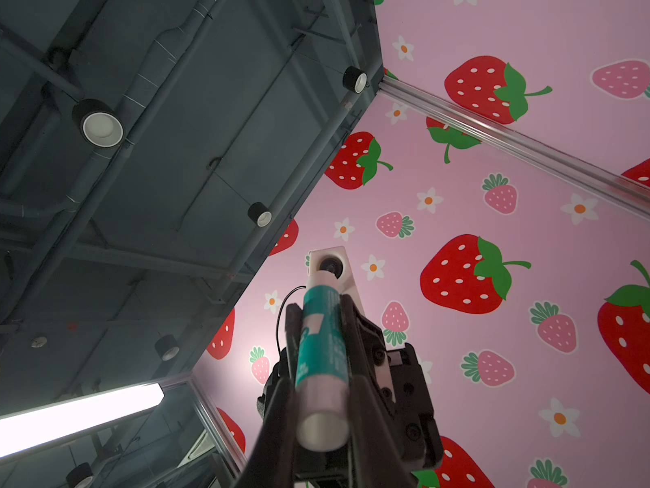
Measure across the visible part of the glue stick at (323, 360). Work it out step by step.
True size ≈ 1.7 cm
Endpoints: (298, 361), (346, 360)
Size in the image = √((346 - 298)² + (361 - 360)²) = 48 px
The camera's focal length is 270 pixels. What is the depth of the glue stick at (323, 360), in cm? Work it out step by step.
Distance from the camera = focal length · true size / size in the image = 270 · 1.7 / 48 = 9.6 cm
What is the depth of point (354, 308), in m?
0.129
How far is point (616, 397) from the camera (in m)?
0.507
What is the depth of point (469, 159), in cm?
69.2
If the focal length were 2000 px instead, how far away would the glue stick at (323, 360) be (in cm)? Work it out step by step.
Distance from the camera = focal length · true size / size in the image = 2000 · 1.7 / 48 = 70.8 cm
